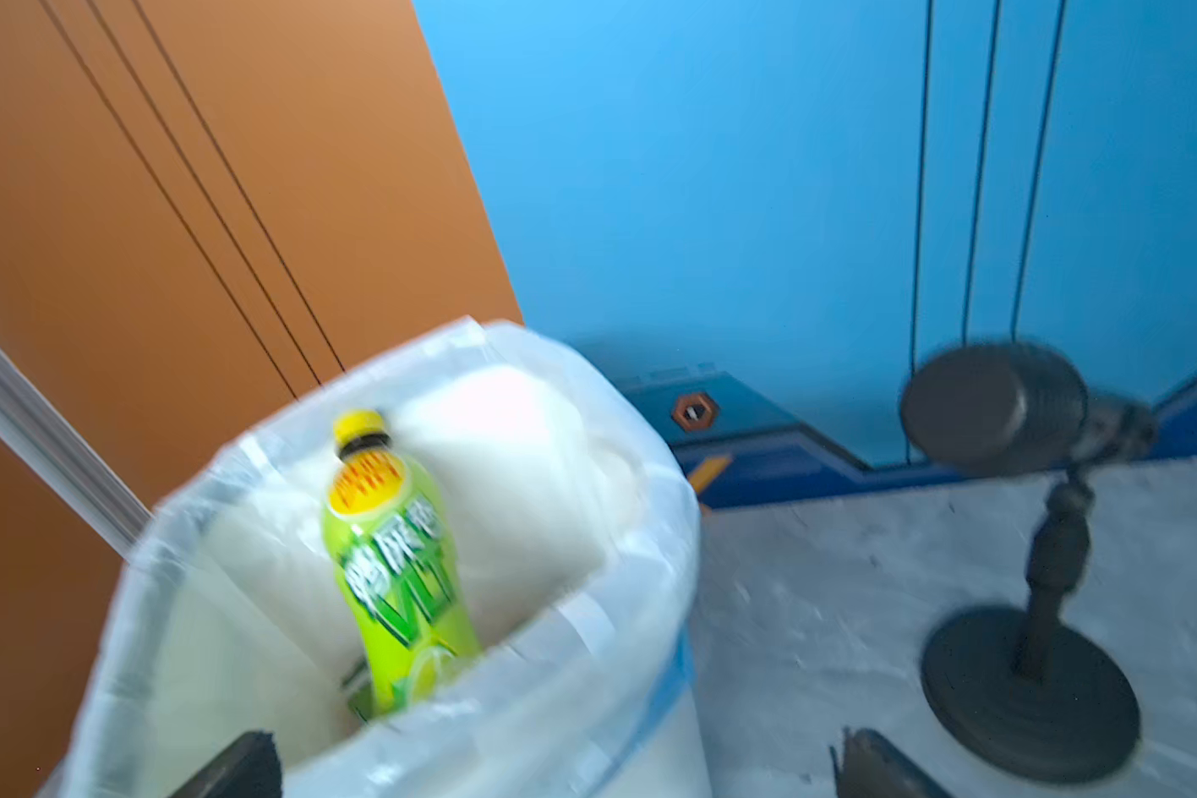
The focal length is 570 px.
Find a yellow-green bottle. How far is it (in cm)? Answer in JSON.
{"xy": [387, 539], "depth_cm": 29.3}
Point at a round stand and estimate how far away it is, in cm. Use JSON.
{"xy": [1058, 729], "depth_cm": 35.3}
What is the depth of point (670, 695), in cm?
22.7
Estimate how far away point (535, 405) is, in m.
0.36
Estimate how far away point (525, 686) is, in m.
0.17
